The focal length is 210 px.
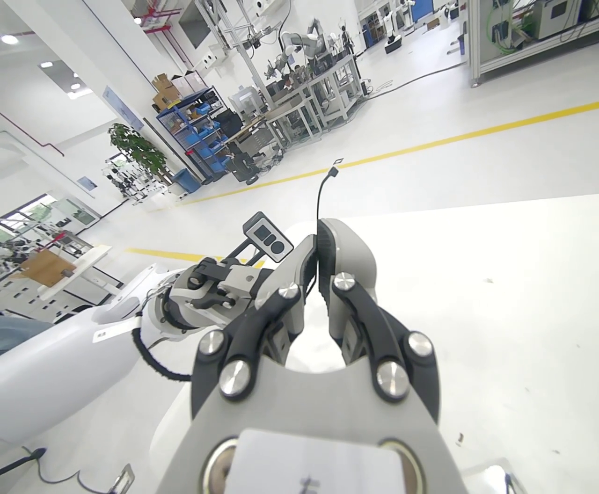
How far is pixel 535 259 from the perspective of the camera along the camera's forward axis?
1.046 feet

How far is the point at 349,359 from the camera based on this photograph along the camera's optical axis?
0.272 ft

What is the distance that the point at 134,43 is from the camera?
12.461ft

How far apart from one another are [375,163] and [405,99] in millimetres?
1734

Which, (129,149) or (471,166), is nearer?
(471,166)

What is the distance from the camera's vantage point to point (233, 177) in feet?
14.899

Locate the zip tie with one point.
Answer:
(319,198)

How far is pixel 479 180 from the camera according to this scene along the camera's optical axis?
1420 mm

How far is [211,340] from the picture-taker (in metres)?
0.069

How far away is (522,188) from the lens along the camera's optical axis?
1227 millimetres

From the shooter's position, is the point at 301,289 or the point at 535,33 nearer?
the point at 301,289

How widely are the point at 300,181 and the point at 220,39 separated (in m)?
2.818

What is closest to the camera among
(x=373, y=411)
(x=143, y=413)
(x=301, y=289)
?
(x=373, y=411)

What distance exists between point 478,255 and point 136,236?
5705 millimetres

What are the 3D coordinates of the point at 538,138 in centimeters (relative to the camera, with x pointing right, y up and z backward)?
(153.6, 64.1, -144.7)

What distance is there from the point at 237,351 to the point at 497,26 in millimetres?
3433

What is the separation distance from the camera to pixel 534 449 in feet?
0.653

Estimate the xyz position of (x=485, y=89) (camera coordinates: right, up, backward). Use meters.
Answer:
(1.817, 1.530, -2.256)
